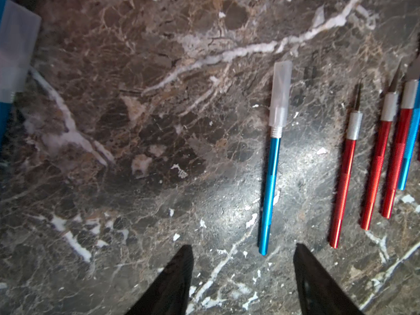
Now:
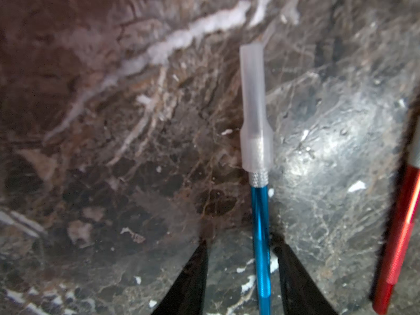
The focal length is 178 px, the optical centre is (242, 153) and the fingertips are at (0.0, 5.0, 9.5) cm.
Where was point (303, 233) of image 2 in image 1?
[290, 181]
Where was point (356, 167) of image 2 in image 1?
[321, 138]
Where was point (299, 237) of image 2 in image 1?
[288, 184]
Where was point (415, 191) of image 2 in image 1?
[351, 155]
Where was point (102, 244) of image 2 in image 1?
[154, 176]
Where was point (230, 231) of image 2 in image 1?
[245, 175]
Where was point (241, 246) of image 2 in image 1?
[251, 187]
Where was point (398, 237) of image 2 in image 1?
[343, 185]
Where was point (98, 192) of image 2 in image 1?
[166, 134]
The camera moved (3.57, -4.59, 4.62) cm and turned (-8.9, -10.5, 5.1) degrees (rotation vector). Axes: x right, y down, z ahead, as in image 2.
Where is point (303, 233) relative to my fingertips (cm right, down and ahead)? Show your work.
Same point in image 1: (290, 181)
Lens distortion: small
With the camera's turn undone = (290, 181) rotated by (8.9, 10.5, -5.1) degrees = (328, 148)
Disparity in y = 148 - 233 = -85 px
Pixels from centre = 148 - 153 = -5 px
Depth = (focal length * move down - pixels from centre * move ahead) / disparity = (178 * (-4.59) - (-5) * 4.62) / (-85) = (-817.02 - (-23.1)) / (-85) = -793.92 / (-85) = 9.3 cm
Right of the camera ~ 3.2 cm
Down from the camera ~ 4.0 cm
From the fingertips = (right, down, depth) - fingertips = (3.2, 4.0, 9.3) - (0.0, 5.0, 9.5) = (3.2, -1.0, -0.2) cm
Would closing now pinch that exact spot? maybe
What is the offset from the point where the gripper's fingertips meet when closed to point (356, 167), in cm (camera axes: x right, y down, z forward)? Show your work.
Same point in image 1: (321, 138)
Lens distortion: small
With the camera's turn undone = (321, 138) rotated by (8.9, 10.5, -5.1) degrees = (364, 97)
Disparity in y = 97 - 167 = -70 px
Pixels from centre = 97 - 153 = -56 px
Depth = (focal length * move down - pixels from centre * move ahead) / disparity = (178 * (-4.59) - (-56) * 4.62) / (-70) = (-817.02 - (-258.72)) / (-70) = -558.3 / (-70) = 8.0 cm
Right of the camera = (x - centre x) * depth / focal length = (356 - 242) * 8.0 / 178 = 5.1 cm
Down from the camera = (y - centre y) * depth / focal length = (167 - 153) * 8.0 / 178 = 0.6 cm
From the fingertips = (right, down, depth) - fingertips = (5.1, 0.6, 8.0) - (0.0, 5.0, 9.5) = (5.1, -4.4, -1.5) cm
Would closing now pinch that exact spot? no
